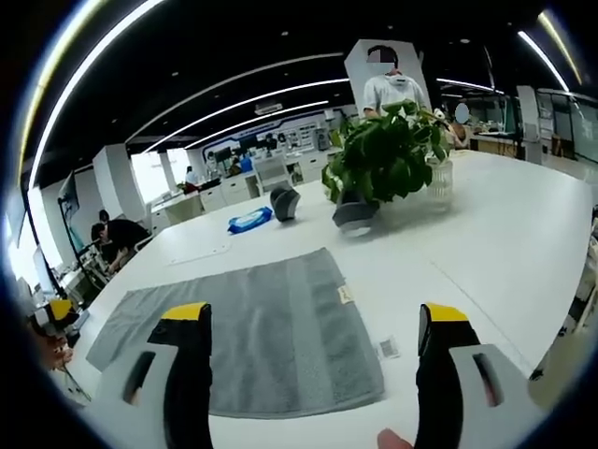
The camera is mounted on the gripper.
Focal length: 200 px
<question>Can you tell if pixel [259, 259] is closer to the camera than pixel [316, 385]?
a) No
b) Yes</question>
<answer>a)</answer>
<question>Q: distance between pixel [259, 259] and pixel [398, 104]?
a) 0.528 metres
b) 1.123 metres</question>
<answer>a)</answer>
<question>Please report the distance between the lens and pixel [398, 104].
a) 0.395 metres
b) 0.759 metres</question>
<answer>a)</answer>
<question>Looking from the camera, how much further away is pixel [281, 258] than pixel [337, 326]?
a) 0.109 metres
b) 0.416 metres
c) 0.213 metres
d) 0.813 metres</question>
<answer>c)</answer>
<question>How long would a straight line from pixel [337, 326] to pixel [281, 258] be?
a) 0.245 metres
b) 0.137 metres</question>
<answer>a)</answer>
<question>what is distance of pixel [442, 241] to the camera
a) 0.348 metres
b) 0.159 metres
c) 1.676 metres
d) 0.764 metres</question>
<answer>a)</answer>
<question>At what distance from the camera does pixel [278, 128] appear?
a) 1.312 metres
b) 5.851 metres
c) 2.771 metres</question>
<answer>b)</answer>
